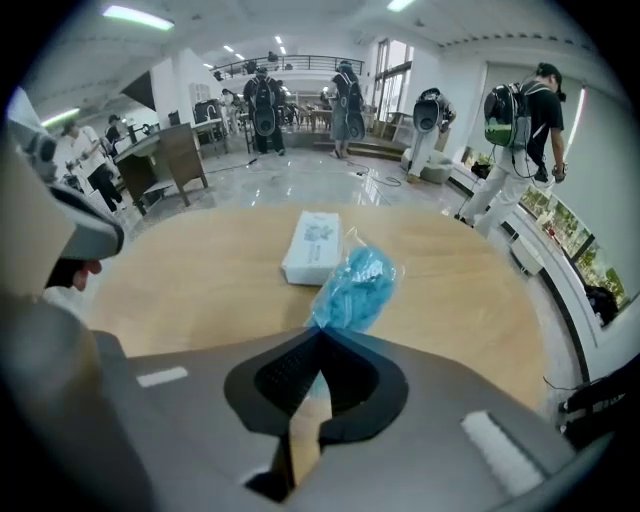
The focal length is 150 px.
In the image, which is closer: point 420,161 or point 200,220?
point 200,220

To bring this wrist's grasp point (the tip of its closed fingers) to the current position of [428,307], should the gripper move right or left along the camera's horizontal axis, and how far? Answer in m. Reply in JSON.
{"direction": "right", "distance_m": 0.144}

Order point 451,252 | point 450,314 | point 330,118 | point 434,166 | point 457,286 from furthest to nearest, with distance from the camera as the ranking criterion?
point 330,118, point 434,166, point 451,252, point 457,286, point 450,314

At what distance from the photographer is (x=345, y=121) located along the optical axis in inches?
69.49

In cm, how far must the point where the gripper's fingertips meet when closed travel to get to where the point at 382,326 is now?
9.3

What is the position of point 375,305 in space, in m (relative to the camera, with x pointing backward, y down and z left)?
(-0.115, 0.042, -0.042)

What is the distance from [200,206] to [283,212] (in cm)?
140.4

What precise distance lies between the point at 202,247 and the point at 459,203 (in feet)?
8.319

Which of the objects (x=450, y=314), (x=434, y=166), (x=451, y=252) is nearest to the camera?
(x=450, y=314)

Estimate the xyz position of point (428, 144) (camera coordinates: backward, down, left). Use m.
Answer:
(-1.391, -1.334, -1.288)

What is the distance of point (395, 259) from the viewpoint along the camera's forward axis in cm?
22.2

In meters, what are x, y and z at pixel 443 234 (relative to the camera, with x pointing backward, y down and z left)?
(-0.279, -0.041, -0.262)

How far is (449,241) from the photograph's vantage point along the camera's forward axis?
0.263 m

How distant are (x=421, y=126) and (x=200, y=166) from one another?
2.501 meters

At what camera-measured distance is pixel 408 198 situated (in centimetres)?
141.3

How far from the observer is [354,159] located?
88.21 inches

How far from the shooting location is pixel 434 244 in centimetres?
25.3

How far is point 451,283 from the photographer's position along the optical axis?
0.633ft

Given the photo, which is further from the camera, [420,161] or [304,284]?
[420,161]

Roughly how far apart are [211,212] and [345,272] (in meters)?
0.326

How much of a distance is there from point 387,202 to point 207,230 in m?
1.393

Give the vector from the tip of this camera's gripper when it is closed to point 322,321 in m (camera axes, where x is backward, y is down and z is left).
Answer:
(0.000, -0.002, -0.006)

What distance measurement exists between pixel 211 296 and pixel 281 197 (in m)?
1.226

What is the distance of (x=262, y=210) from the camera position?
0.287 m

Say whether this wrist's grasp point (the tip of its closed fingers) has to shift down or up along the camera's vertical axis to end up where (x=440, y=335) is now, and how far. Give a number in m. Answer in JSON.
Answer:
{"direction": "down", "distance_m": 0.047}

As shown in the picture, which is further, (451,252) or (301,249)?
(451,252)

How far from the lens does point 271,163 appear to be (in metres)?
1.933
